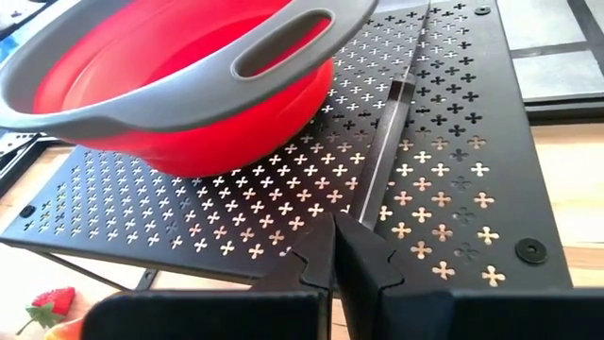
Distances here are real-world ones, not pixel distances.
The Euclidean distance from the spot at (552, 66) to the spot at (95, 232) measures 1.779 meters.
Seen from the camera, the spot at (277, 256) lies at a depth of 0.138 meters.
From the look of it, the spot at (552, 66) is 1.368 meters from the camera.
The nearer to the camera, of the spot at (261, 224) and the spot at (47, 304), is the spot at (261, 224).
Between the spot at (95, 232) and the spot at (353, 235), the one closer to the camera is the spot at (353, 235).
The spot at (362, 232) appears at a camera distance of 0.086 meters.
